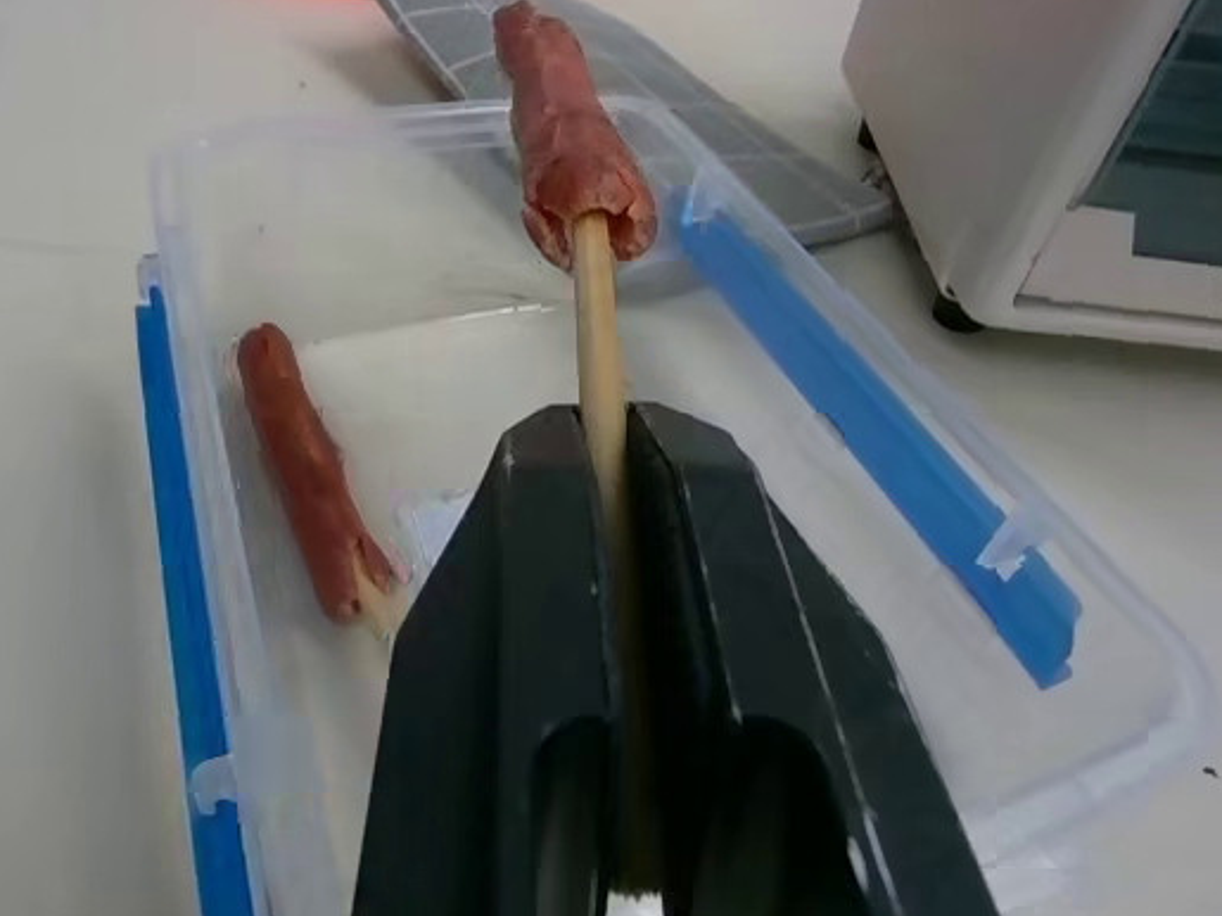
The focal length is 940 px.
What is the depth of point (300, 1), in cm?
46.1
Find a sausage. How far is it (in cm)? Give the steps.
Position in the image: (338, 546)
Edges: (277, 486), (340, 457)
Apparent size = √((340 - 277)² + (486 - 457)²) = 69 px
Actual size ≈ 1.5 cm
Distance from the camera = focal length × actual size / apparent size = 940 × 1.5 / 69 = 20.4 cm
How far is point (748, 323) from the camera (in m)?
0.266
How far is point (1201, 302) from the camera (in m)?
0.254
